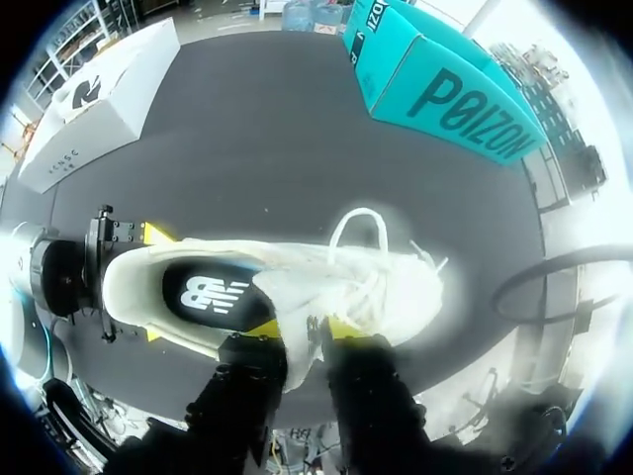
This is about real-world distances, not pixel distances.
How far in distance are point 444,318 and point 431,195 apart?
6.79 inches

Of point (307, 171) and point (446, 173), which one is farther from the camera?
point (446, 173)

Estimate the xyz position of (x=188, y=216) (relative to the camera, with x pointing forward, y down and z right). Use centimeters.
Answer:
(20.2, -2.6, -13.4)

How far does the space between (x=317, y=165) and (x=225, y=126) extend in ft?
0.438

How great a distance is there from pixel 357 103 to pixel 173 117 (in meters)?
0.275

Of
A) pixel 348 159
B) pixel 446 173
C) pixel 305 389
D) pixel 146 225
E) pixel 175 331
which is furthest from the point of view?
pixel 446 173

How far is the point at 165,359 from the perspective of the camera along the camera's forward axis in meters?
0.170

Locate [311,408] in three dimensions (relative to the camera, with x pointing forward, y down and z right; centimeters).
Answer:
(18.6, 19.7, 0.1)

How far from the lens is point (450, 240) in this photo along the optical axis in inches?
9.74

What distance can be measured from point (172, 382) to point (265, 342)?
0.204 meters

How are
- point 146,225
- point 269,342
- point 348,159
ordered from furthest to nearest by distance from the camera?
point 348,159 → point 146,225 → point 269,342

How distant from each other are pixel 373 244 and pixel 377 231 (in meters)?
0.017

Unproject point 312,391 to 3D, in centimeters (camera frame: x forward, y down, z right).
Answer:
(19.0, 17.0, 0.2)

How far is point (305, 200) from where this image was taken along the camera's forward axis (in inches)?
8.80

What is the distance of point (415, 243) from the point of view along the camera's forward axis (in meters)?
0.237

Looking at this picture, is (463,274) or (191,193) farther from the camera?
(463,274)

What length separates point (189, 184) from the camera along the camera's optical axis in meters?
0.207

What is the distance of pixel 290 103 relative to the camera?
24.4cm

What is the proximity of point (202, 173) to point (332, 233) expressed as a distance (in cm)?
16.5

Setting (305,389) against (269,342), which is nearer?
(269,342)

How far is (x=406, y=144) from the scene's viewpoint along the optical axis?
0.858 ft

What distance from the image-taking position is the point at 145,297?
4.52 inches

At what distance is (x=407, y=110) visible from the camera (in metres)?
0.230
